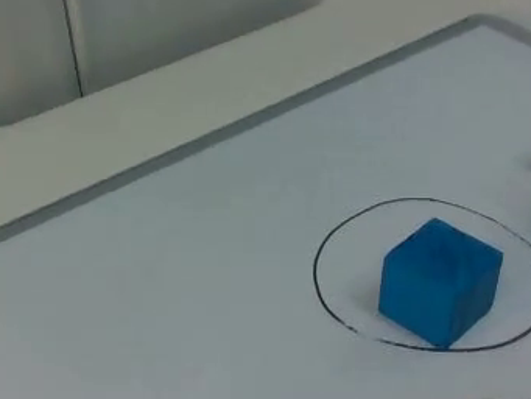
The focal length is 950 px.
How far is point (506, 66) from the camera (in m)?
0.808
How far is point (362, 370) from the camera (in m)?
0.571
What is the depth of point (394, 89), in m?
0.800
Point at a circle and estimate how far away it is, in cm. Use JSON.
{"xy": [351, 254], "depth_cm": 65.0}
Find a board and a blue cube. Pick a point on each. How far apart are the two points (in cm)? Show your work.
Board: at (167, 371), depth ≈ 58.8 cm
Blue cube: at (439, 273), depth ≈ 55.5 cm
Gap in the image plane ≈ 16.9 cm
Depth gap = 58.8 − 55.5 = 3.3 cm
Total distance = √(gap in the image plane² + depth gap²) = √(16.9² + 3.3²) = 17.2 cm
